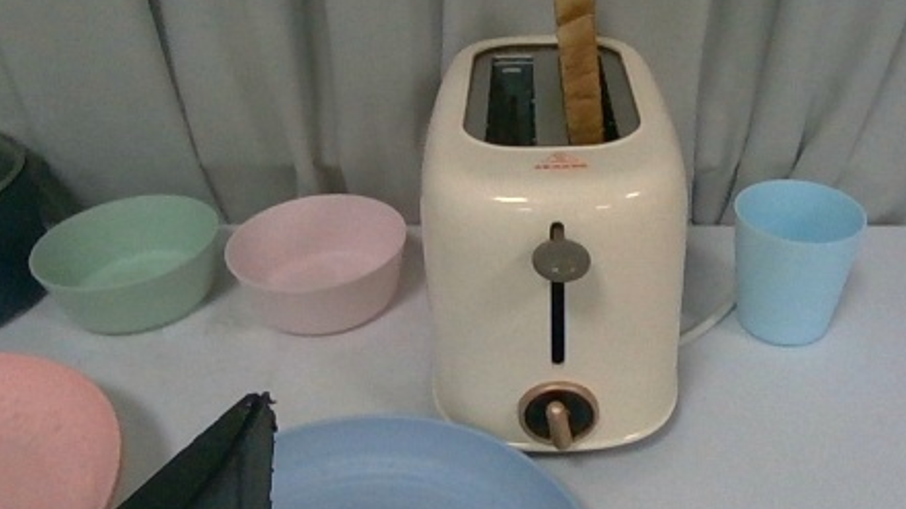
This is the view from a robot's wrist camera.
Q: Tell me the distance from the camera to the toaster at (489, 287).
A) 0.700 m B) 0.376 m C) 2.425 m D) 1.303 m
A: B)
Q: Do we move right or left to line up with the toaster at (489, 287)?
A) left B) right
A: A)
